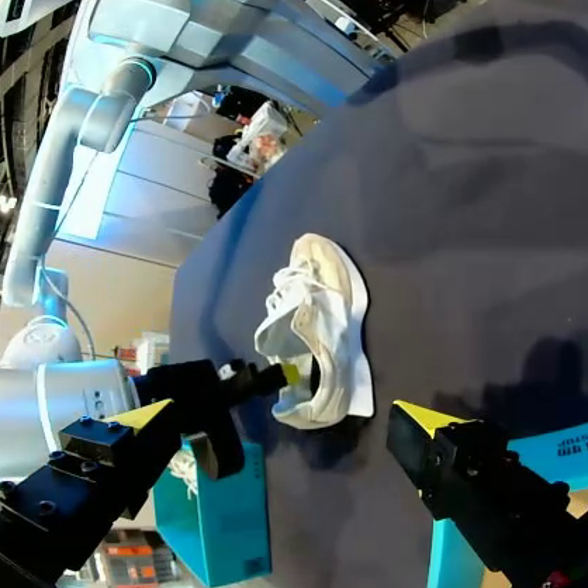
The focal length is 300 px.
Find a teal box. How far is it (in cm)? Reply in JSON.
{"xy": [217, 529], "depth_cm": 39.0}
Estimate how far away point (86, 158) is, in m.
1.551
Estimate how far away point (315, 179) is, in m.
0.550
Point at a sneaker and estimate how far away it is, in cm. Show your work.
Location: (317, 307)
Opposite edges: (254, 334), (360, 328)
Size in the image = sqrt((360 - 254)**2 + (334 - 328)**2) = 106 px
Real size ~ 13.6 cm
Distance from the camera = focal length * real size / size in the image = 300 * 13.6 / 106 = 38.5 cm
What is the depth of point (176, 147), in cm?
261.0
